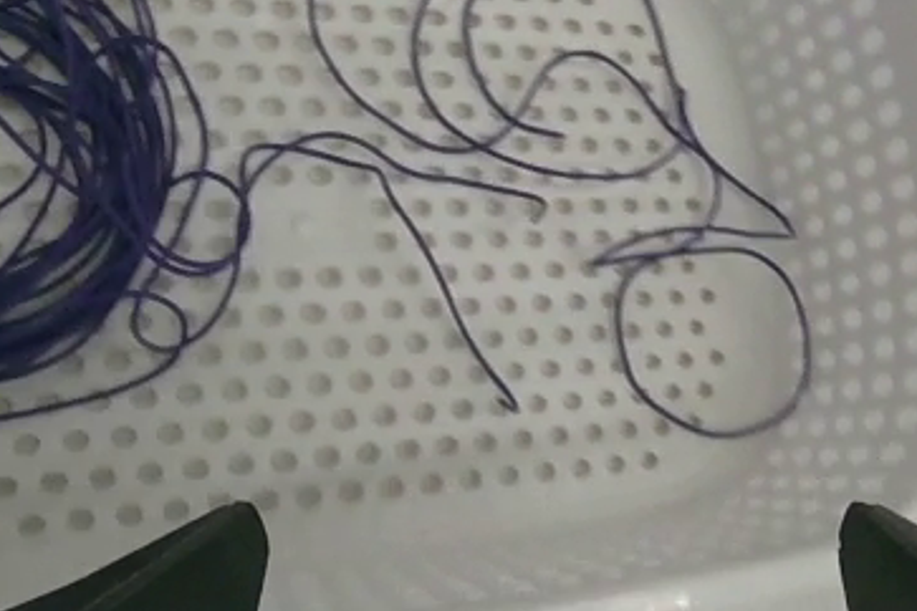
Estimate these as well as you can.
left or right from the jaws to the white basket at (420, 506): Left
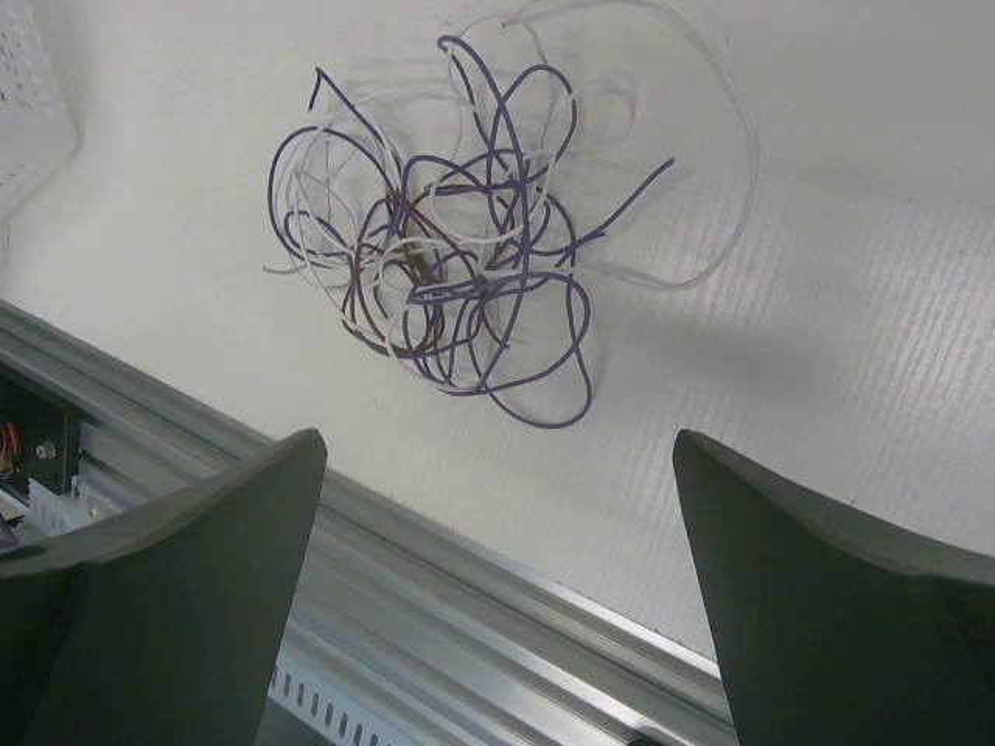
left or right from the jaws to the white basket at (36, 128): Left
